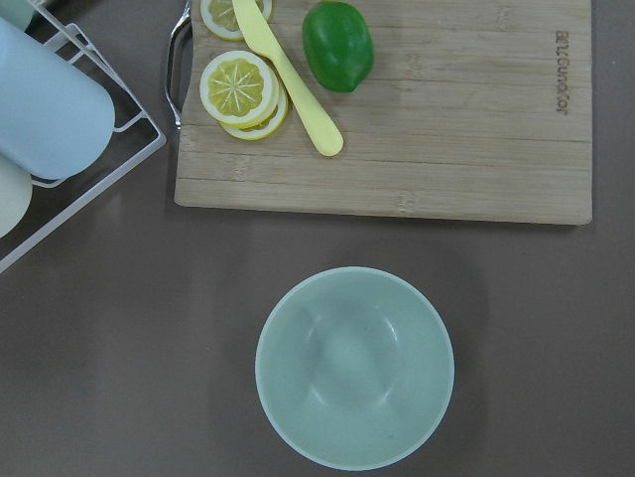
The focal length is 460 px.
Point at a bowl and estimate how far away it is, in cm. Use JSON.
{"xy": [355, 360], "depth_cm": 37.1}
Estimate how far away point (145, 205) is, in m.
0.392
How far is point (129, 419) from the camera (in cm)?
37.4
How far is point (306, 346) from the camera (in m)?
0.368
